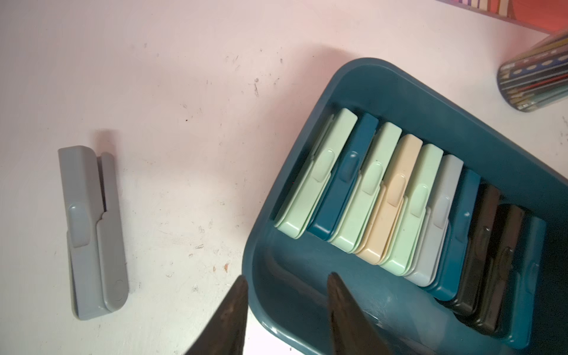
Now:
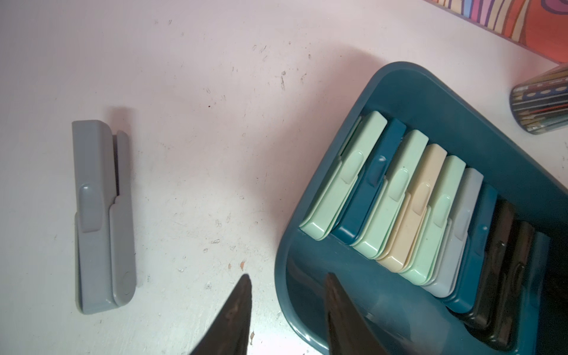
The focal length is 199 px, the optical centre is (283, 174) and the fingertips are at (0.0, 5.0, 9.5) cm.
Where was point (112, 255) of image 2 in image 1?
[101, 266]
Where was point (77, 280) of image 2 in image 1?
[72, 290]
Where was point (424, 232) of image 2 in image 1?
[401, 223]
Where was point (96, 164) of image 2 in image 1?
[81, 186]
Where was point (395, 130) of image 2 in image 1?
[367, 125]
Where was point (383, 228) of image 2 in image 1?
[358, 222]
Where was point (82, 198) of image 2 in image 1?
[71, 217]
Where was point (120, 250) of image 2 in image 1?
[109, 261]
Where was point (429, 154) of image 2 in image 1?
[403, 145]
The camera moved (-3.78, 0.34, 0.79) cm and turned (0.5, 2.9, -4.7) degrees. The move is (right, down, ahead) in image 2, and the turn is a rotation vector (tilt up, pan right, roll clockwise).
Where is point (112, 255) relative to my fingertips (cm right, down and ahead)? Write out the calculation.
Match in image 1: (101, 266)
Lens distortion: small
Corrected for the turn = (101, 266) rotated by (-0.5, -2.9, 4.7) degrees = (73, 256)
Parallax in x = 73 - 112 = -39 px
Pixels from centre = 73 - 283 = -210 px
Depth = (focal length × move right - pixels from centre × move ahead) / parallax = (199 × (-3.78) - (-210) × 0.79) / (-39) = (-752.22 - (-165.9)) / (-39) = -586.32 / (-39) = 15.0 cm
Right of the camera ≈ -13.0 cm
Down from the camera ≈ 5.7 cm
From the fingertips = (right, down, depth) - fingertips = (-13.0, 5.7, 15.0) - (0.0, 5.0, 9.5) = (-13.0, 0.7, 5.5) cm
Between the fingers? no
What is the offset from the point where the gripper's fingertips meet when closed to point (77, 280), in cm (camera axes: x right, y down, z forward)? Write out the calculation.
Match in image 1: (72, 290)
Lens distortion: small
Corrected for the turn = (72, 290) rotated by (-0.5, -2.9, 4.7) degrees = (39, 280)
Parallax in x = 39 - 77 = -38 px
Pixels from centre = 39 - 283 = -244 px
Depth = (focal length × move right - pixels from centre × move ahead) / parallax = (199 × (-3.78) - (-244) × 0.79) / (-38) = (-752.22 - (-192.76)) / (-38) = -559.46 / (-38) = 14.7 cm
Right of the camera ≈ -15.3 cm
Down from the camera ≈ 7.3 cm
From the fingertips = (right, down, depth) - fingertips = (-15.3, 7.3, 14.7) - (0.0, 5.0, 9.5) = (-15.3, 2.3, 5.2) cm
Between the fingers? no
